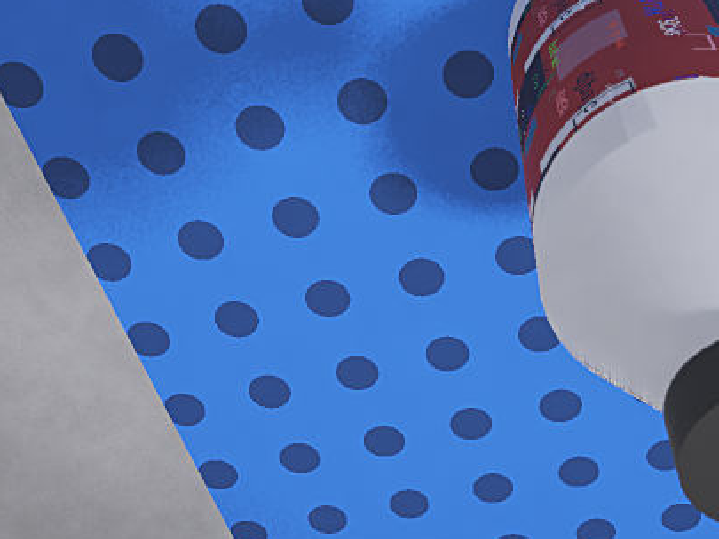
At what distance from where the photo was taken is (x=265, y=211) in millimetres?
347

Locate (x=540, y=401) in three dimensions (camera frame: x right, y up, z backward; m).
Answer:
(0.063, -0.046, -0.381)

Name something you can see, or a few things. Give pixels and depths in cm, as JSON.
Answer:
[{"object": "bottle", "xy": [679, 192], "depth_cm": 18.4}]

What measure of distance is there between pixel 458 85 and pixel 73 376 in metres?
0.173

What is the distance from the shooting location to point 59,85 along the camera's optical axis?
12.90 inches

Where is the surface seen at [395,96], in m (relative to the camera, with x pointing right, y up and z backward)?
(0.010, 0.051, -0.322)

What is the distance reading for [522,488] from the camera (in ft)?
1.326

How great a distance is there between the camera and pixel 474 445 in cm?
39.4

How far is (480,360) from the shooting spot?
1.224 ft

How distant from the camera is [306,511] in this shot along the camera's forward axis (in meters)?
0.417

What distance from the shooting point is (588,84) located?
8.71 inches

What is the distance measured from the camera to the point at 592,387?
37.6 cm

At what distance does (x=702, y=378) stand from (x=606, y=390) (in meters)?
0.218

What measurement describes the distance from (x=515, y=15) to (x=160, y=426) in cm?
19.8
